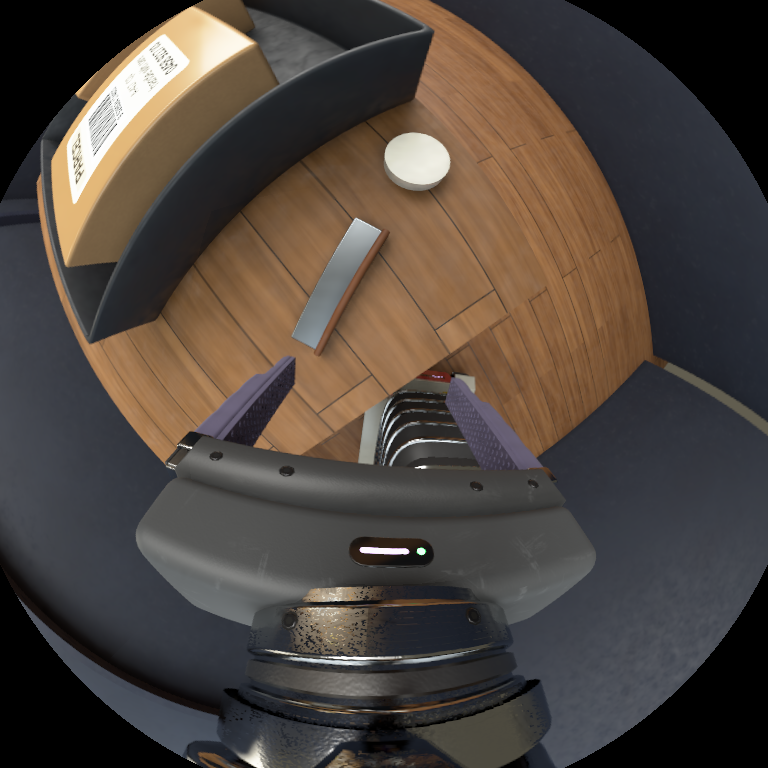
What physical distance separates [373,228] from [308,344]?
0.696 ft

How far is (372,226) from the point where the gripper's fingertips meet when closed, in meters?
0.269

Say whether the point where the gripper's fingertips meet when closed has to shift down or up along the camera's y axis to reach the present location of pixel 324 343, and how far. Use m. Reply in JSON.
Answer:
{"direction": "up", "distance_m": 0.059}

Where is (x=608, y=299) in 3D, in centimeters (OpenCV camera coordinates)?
(145.3, -54.7, 113.9)

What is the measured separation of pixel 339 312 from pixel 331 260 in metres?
0.087

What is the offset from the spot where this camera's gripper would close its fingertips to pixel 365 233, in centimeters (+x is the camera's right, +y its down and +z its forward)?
(-1.9, -22.5, 13.2)

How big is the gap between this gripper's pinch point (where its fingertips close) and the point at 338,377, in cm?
24.0

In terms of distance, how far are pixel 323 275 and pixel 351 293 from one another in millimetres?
62

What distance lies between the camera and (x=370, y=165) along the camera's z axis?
300 millimetres

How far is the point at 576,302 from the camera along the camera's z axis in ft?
3.775

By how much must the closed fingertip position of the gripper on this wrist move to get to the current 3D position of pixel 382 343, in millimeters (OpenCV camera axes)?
(7, -64, 210)

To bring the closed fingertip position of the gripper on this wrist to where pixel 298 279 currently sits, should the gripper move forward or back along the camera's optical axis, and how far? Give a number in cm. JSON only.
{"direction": "forward", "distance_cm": 16.1}

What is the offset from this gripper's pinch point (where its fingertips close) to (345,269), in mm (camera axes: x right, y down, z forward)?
(-50, -172, 153)

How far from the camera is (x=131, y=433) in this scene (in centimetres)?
96.3

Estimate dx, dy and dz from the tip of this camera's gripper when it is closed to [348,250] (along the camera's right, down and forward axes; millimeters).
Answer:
(-45, -200, 141)

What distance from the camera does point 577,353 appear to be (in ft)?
4.185

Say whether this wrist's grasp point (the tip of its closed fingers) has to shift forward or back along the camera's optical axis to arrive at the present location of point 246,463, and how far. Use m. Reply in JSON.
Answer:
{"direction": "back", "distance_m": 0.142}

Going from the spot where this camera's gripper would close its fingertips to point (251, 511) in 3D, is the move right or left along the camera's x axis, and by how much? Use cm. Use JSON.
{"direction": "left", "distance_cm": 2.3}

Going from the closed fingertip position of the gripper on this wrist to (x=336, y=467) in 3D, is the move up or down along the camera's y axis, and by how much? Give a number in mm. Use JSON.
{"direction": "down", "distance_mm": 28}

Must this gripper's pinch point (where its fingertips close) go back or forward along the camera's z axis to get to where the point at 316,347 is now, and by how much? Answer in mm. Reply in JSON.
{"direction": "forward", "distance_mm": 181}
